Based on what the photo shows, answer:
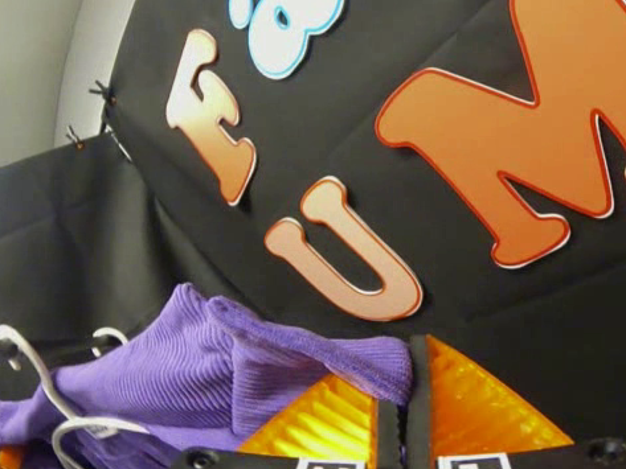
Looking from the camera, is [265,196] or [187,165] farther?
[187,165]

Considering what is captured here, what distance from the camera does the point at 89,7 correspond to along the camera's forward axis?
68.42 inches

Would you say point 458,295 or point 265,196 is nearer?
point 458,295

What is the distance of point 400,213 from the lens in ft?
2.008

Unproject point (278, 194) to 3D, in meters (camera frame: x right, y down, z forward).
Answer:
(-0.065, -0.082, 0.783)

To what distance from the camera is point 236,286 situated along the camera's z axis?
1.098 meters

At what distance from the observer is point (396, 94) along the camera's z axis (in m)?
0.514

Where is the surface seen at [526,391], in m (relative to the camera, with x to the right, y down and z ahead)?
(0.359, 0.343, 0.652)

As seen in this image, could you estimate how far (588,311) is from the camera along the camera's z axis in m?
0.496

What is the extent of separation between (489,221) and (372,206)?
0.186 metres

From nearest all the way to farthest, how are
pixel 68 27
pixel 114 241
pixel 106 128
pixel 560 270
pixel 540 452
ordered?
pixel 540 452 → pixel 560 270 → pixel 114 241 → pixel 106 128 → pixel 68 27

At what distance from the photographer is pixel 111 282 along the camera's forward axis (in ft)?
3.407

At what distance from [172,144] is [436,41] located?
0.731 m

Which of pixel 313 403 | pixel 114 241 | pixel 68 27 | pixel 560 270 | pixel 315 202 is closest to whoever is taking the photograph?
pixel 313 403

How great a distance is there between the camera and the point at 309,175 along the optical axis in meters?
0.701

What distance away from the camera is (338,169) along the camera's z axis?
64.8 cm

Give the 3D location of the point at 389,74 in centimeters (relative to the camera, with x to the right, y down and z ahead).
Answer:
(9.7, -23.6, 50.9)

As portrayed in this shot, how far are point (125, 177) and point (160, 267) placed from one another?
1.086 feet

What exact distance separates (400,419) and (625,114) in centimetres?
43.0

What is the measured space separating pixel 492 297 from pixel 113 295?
907 mm

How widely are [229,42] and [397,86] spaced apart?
0.384m

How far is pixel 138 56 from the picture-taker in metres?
0.965
